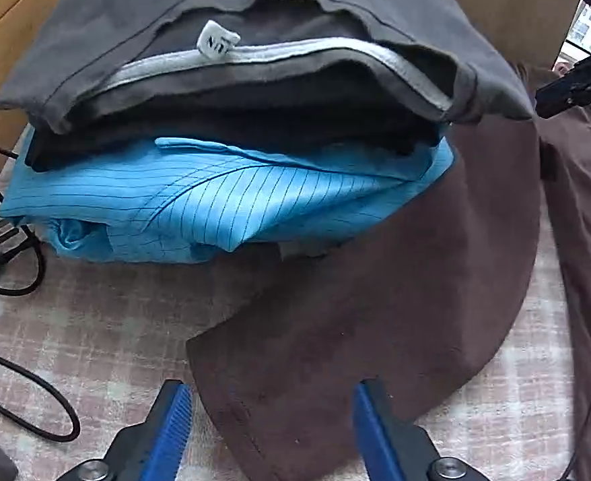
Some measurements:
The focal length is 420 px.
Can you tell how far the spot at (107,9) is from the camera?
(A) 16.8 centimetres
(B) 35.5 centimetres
A
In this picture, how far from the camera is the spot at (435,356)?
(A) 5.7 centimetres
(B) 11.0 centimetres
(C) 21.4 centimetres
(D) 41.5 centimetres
C
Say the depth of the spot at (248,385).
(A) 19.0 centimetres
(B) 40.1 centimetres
A
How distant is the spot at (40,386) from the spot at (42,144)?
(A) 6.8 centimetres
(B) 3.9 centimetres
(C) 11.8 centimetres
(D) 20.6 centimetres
C
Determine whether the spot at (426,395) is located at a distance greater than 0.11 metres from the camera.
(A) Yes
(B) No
A
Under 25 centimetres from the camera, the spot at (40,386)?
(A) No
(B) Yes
B
